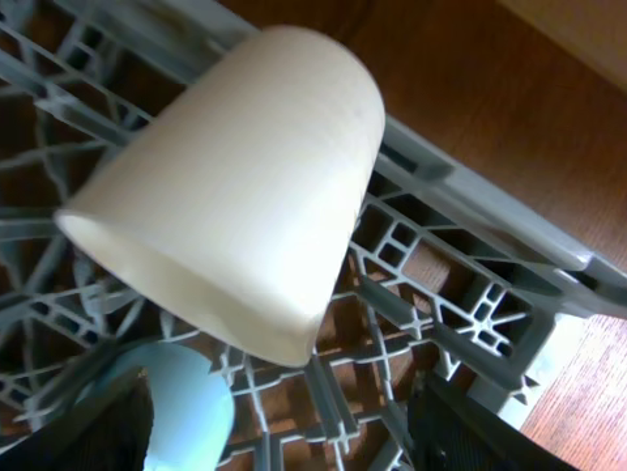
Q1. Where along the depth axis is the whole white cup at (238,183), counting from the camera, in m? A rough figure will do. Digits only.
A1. 0.10

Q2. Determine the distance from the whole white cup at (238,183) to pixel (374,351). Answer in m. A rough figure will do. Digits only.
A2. 0.18

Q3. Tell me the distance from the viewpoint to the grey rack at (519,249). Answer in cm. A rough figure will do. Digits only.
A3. 19

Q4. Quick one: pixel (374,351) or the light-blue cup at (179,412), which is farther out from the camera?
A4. pixel (374,351)

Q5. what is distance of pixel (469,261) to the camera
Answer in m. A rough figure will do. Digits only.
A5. 0.25

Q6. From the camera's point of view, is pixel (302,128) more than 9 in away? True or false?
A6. false

